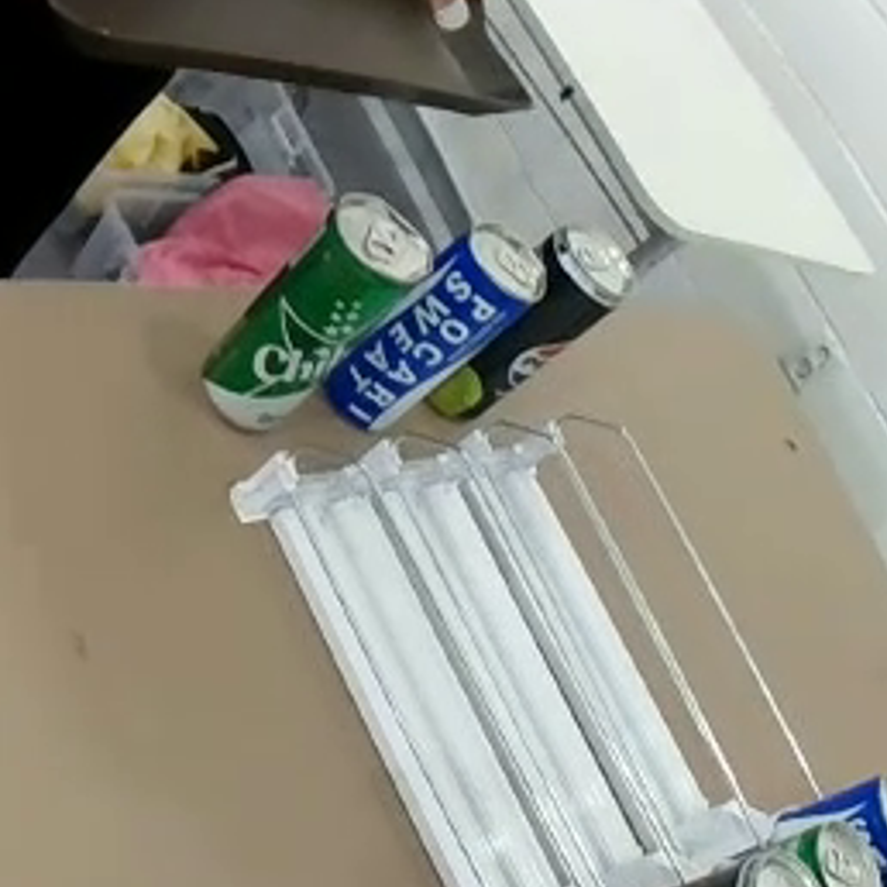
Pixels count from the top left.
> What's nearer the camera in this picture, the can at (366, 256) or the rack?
the can
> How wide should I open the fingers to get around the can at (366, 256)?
roughly 4.6 centimetres
